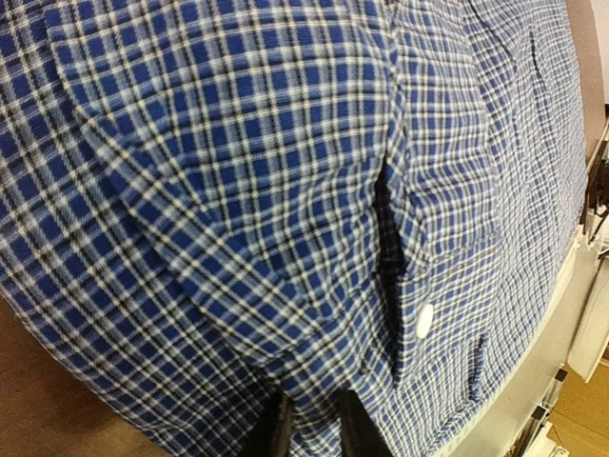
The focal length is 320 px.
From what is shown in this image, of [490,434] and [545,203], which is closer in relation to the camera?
[545,203]

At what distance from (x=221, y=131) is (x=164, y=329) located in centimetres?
4.5

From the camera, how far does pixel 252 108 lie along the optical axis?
2.43 inches

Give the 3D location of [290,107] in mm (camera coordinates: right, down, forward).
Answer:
(-5, -28, 64)

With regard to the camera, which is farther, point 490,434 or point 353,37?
point 490,434

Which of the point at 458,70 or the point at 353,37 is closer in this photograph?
the point at 353,37

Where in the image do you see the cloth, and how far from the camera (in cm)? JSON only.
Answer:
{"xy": [239, 190], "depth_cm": 6.6}

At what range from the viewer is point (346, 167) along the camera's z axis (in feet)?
0.244

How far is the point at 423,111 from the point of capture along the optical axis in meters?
0.089

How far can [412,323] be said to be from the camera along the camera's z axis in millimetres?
100

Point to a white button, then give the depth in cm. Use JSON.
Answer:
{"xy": [425, 321], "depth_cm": 10.6}

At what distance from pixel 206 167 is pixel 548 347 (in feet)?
1.591

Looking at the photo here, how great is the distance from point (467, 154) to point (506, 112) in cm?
5.3

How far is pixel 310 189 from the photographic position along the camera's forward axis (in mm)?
72

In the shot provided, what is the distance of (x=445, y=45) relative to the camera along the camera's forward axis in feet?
0.306

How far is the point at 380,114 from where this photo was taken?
0.240 ft

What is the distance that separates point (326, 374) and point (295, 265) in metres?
0.033

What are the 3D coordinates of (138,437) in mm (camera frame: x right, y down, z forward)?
(-54, 62, 76)

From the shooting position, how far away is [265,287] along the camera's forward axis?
0.070m
